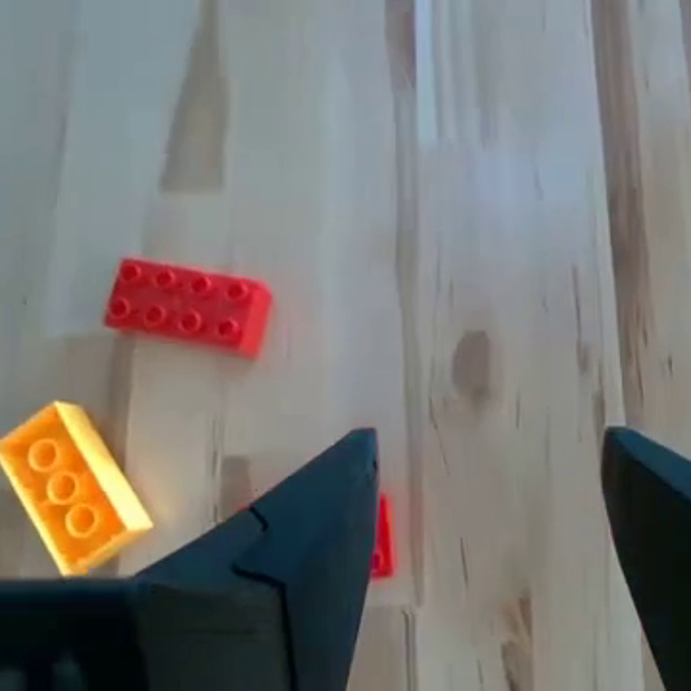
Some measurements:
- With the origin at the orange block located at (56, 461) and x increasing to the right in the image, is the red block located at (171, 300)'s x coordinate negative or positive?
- positive
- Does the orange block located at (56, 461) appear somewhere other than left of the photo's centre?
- no
